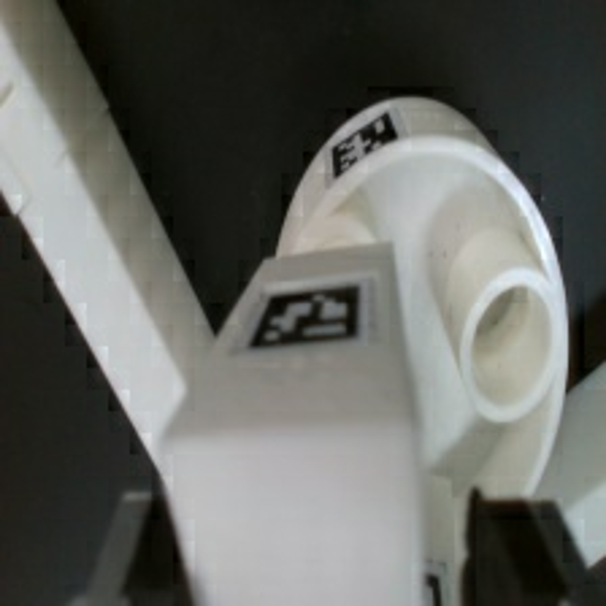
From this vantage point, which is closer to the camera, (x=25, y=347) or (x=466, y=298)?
(x=466, y=298)

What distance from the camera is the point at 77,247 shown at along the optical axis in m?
0.13

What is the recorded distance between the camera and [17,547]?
0.647 feet

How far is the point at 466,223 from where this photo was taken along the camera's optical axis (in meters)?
0.14

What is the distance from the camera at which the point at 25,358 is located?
6.80 inches

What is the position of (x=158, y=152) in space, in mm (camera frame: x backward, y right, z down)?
(-153, -53, -29)

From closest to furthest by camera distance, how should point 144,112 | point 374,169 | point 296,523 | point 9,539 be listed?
point 296,523
point 374,169
point 144,112
point 9,539

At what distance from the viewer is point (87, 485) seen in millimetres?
189

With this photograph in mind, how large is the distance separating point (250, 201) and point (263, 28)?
35 millimetres

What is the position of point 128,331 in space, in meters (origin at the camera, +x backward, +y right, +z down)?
(-0.136, -0.057, 0.006)

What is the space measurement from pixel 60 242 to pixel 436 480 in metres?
0.13

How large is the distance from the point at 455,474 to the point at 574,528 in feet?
0.14

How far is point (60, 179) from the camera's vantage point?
0.407ft

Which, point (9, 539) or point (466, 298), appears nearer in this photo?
point (466, 298)

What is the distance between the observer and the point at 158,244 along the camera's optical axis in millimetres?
153

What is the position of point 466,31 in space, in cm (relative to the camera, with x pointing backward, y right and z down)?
(-14.4, 5.4, -5.1)

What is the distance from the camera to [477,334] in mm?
156

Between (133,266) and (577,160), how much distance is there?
0.16m

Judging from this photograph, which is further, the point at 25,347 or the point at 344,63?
the point at 25,347

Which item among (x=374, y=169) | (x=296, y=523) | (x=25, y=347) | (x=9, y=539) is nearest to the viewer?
(x=296, y=523)

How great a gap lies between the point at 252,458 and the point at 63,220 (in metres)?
0.09

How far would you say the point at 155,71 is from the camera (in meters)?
0.15

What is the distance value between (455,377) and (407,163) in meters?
0.06
